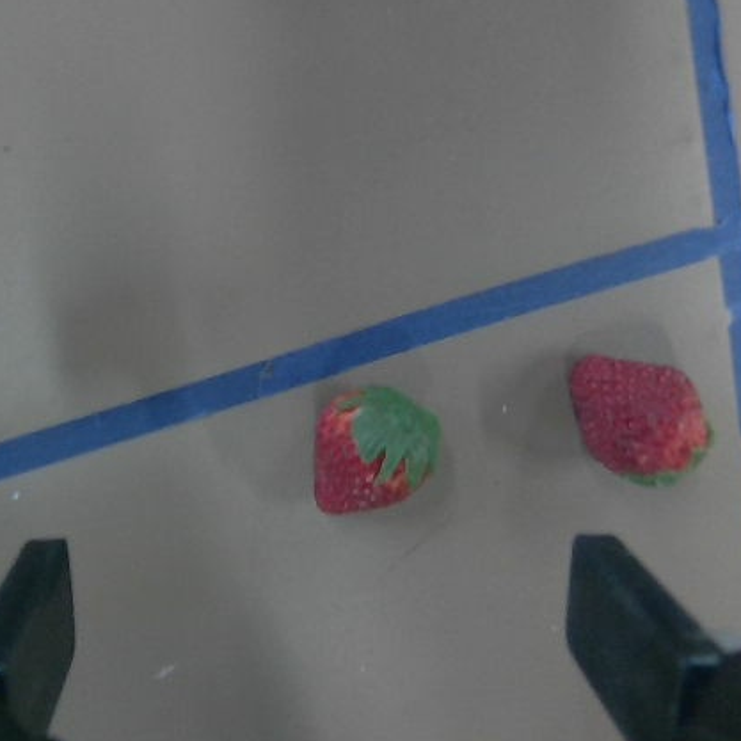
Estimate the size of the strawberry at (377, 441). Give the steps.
Real span ~ 3.0 cm
Opposite edges: (377, 388), (377, 507)
Span in the image = 507 - 388 = 119 px
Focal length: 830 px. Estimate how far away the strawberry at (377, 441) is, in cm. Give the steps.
Distance from the camera = focal length * real span / span in the image = 830 * 3.0 / 119 = 20.9 cm
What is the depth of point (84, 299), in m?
0.210
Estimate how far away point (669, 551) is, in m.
0.254
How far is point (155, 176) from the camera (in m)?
0.206
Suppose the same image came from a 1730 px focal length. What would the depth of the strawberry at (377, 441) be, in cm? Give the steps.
Distance from the camera = focal length * real span / span in the image = 1730 * 3.0 / 119 = 43.6 cm
